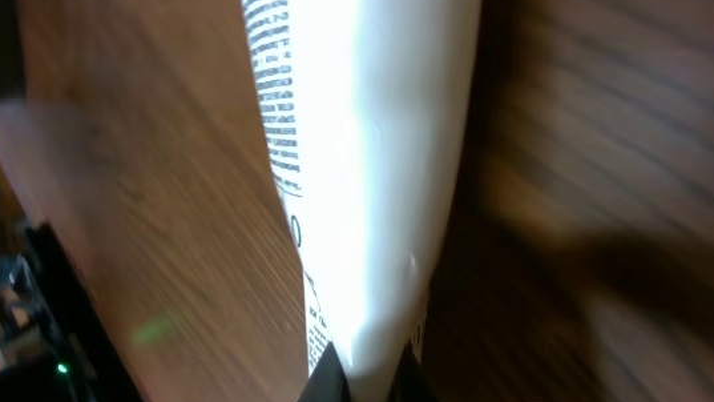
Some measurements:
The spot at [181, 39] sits 18.1 centimetres from the camera.
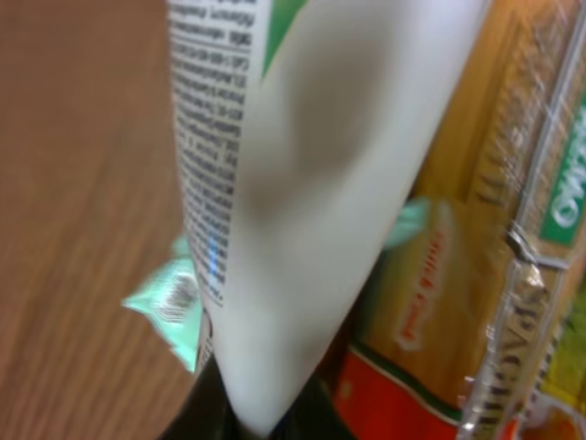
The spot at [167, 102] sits 18.6 centimetres from the camera.
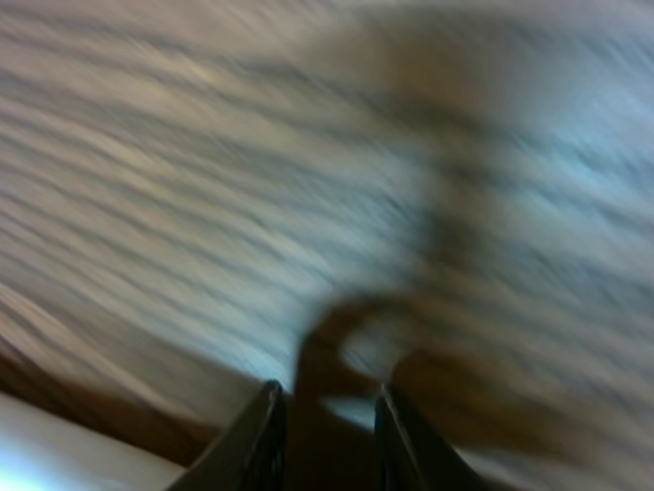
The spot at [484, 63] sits 7.7 centimetres from the camera.
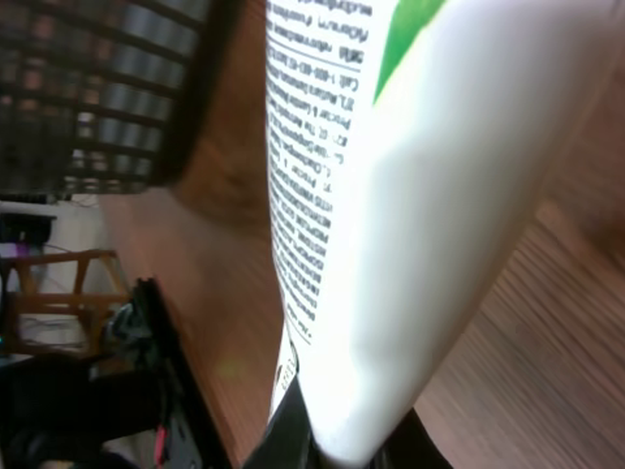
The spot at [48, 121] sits 39.9 centimetres from the camera.
